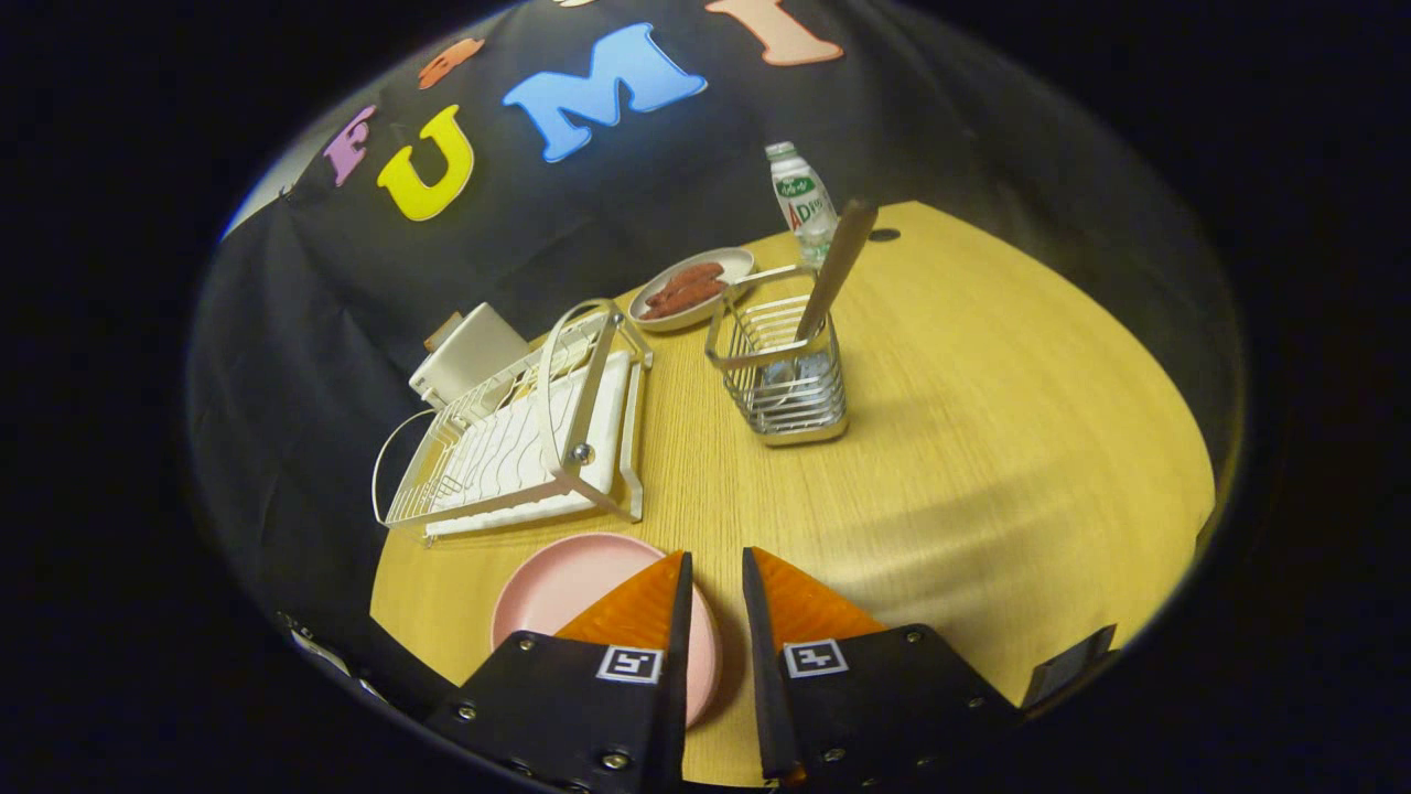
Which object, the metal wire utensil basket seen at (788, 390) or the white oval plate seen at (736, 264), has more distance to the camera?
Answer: the white oval plate
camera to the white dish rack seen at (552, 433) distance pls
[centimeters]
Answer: 21.4 centimeters
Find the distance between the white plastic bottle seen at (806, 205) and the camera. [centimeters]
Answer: 34.2 centimeters
